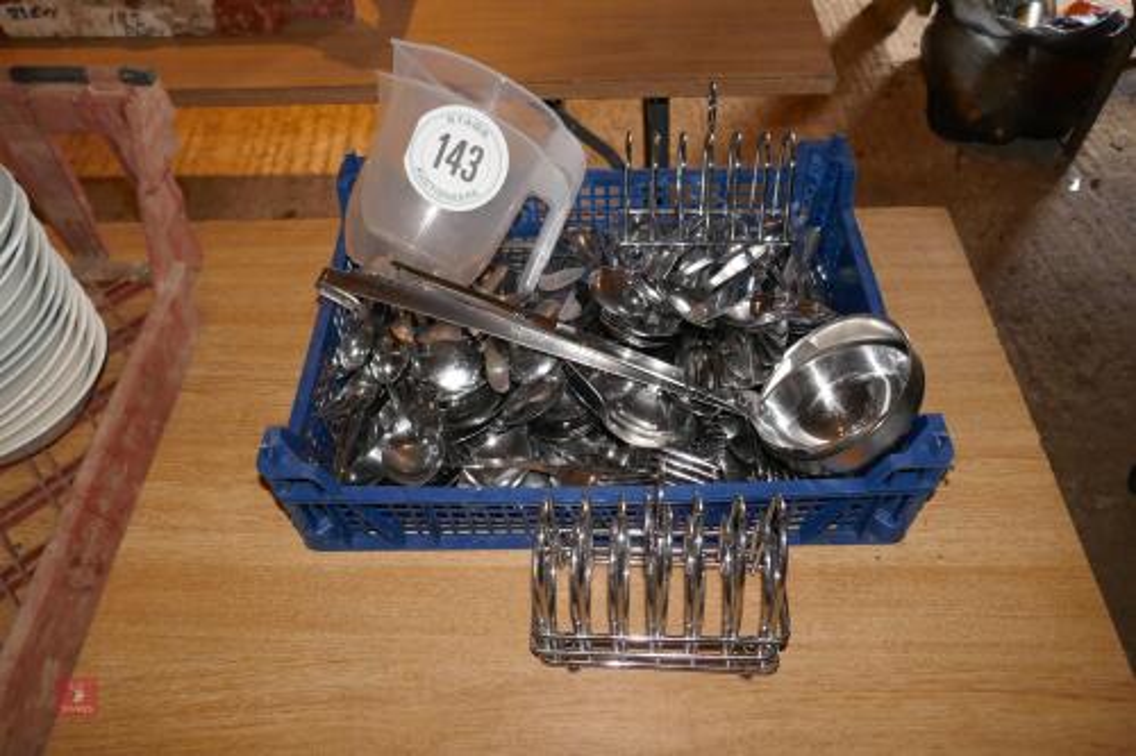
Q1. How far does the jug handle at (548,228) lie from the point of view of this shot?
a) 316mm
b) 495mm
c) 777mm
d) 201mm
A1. c

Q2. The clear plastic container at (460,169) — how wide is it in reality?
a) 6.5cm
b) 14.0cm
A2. b

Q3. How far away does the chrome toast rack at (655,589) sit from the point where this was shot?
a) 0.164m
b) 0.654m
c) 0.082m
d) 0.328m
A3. b

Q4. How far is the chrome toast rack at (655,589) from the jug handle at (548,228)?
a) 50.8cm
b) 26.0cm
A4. b

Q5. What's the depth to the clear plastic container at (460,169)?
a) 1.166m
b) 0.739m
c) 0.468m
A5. b

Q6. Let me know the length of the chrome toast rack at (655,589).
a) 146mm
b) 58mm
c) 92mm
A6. a

